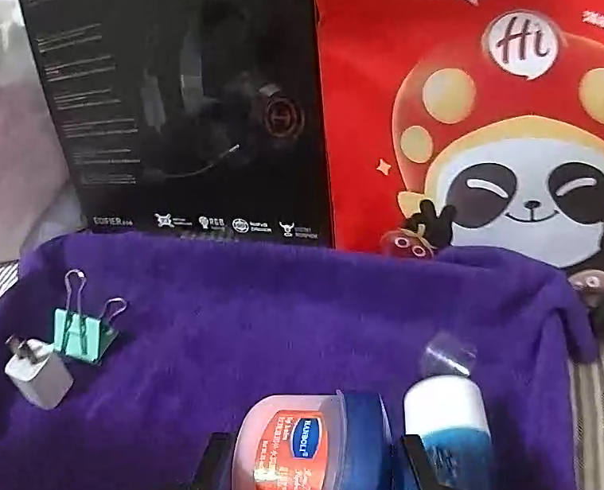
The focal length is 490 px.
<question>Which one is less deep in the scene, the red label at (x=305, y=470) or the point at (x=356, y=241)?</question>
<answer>red label at (x=305, y=470)</answer>
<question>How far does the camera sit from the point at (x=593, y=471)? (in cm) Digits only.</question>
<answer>18.3</answer>
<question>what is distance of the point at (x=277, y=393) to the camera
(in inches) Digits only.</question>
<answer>9.4</answer>
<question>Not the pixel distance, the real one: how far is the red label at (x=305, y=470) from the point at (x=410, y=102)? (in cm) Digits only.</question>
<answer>19.3</answer>
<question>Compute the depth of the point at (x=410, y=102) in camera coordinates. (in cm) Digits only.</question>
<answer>23.6</answer>
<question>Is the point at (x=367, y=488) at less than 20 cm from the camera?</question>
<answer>yep</answer>
